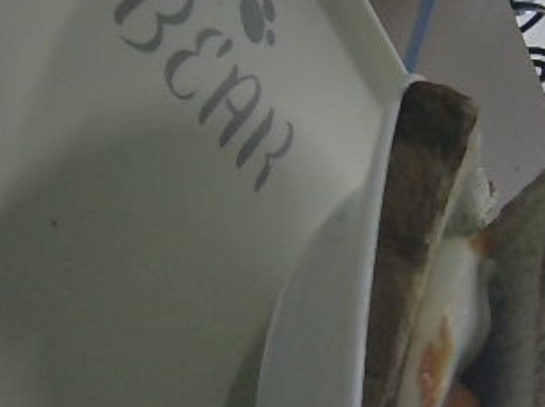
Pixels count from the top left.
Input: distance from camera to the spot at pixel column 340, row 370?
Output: 159 mm
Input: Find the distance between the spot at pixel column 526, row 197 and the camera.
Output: 223 mm
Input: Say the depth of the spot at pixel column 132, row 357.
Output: 203 mm
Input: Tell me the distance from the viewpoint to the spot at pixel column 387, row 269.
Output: 176 mm
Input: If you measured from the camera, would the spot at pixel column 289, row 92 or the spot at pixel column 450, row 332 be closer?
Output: the spot at pixel column 450, row 332
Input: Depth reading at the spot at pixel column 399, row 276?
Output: 176 mm
